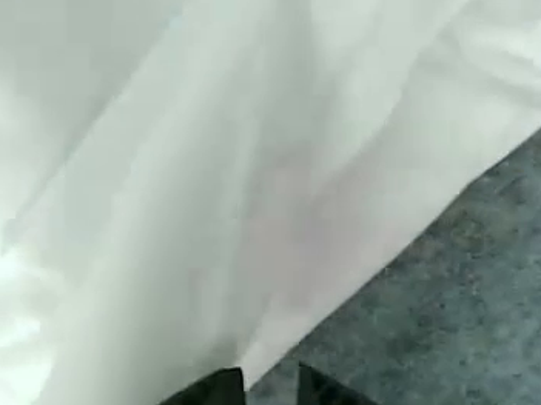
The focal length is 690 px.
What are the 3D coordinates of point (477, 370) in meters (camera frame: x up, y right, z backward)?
(-0.040, 0.050, -0.164)

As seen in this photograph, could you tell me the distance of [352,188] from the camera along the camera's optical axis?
0.455ft

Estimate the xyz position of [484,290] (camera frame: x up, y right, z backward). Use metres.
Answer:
(-0.020, 0.049, -0.157)

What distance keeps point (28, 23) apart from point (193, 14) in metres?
0.030

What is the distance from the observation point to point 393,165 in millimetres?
138

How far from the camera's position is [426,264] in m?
0.154

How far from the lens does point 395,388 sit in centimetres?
16.6

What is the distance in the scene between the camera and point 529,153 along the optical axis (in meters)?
0.145

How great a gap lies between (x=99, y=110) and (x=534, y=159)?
0.288 feet

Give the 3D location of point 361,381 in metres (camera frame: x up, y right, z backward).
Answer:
(-0.043, 0.022, -0.165)

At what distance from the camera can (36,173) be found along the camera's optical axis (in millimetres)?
136

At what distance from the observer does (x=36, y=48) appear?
13.2 cm

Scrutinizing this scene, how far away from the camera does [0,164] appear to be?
0.445 feet

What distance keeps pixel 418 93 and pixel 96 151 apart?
6.1 centimetres

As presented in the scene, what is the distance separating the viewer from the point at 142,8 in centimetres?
13.1
